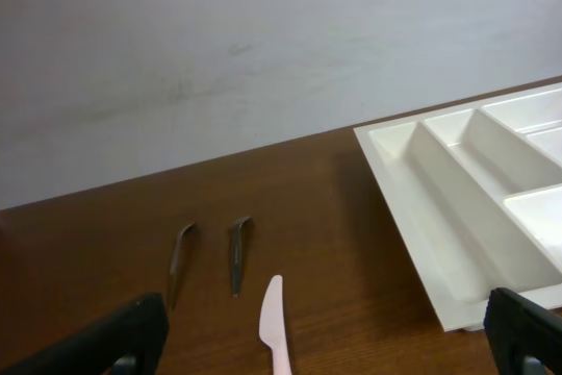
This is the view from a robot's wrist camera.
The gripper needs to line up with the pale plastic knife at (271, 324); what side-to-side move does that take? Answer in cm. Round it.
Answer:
left 5 cm
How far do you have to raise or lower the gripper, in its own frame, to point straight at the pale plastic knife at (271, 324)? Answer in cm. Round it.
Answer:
down 16 cm
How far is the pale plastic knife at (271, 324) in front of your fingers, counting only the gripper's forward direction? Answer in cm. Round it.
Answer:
14 cm
